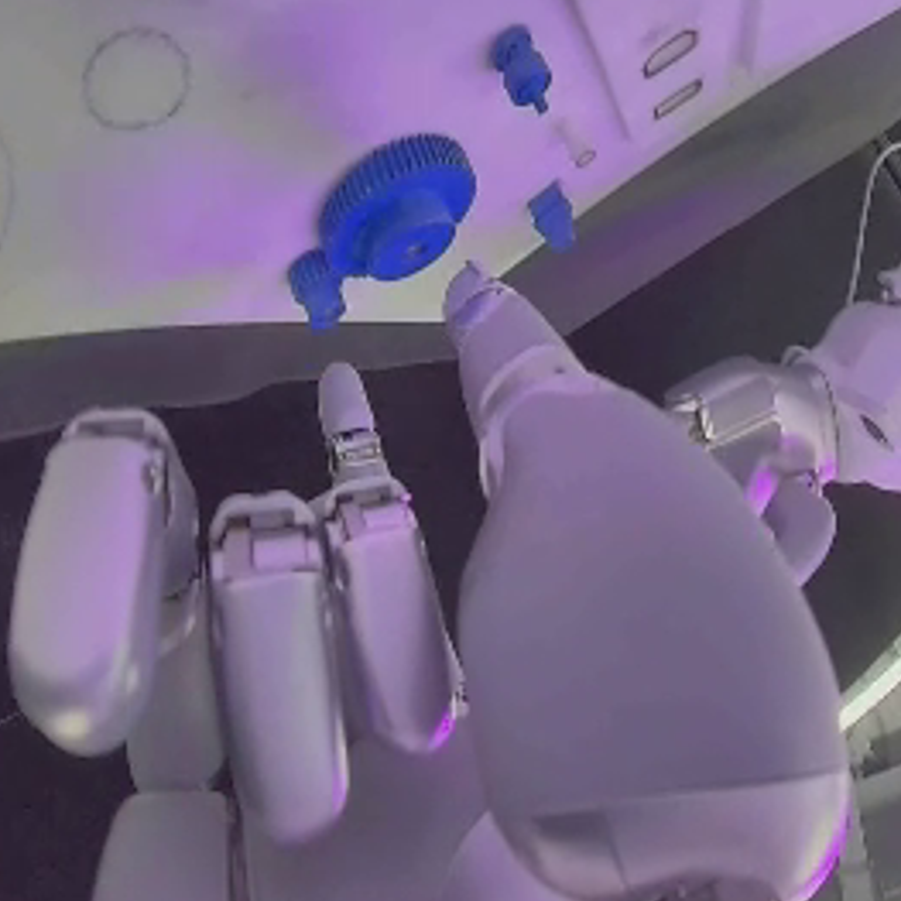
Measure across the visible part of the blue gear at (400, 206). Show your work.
Physical size ≈ 5.8 cm
Edge pixels: (336, 271), (460, 147)
Apparent size = √((460 - 336)² + (271 - 147)²) = 175 px
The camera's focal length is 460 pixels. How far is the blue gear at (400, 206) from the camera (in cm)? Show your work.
Distance = focal length × physical size / apparent size = 460 × 5.8 / 175 = 15.2 cm
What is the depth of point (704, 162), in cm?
29.1
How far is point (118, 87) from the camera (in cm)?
6.8
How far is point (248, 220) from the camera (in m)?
0.135
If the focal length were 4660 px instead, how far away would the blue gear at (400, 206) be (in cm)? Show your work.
Distance = focal length × physical size / apparent size = 4660 × 5.8 / 175 = 154.4 cm
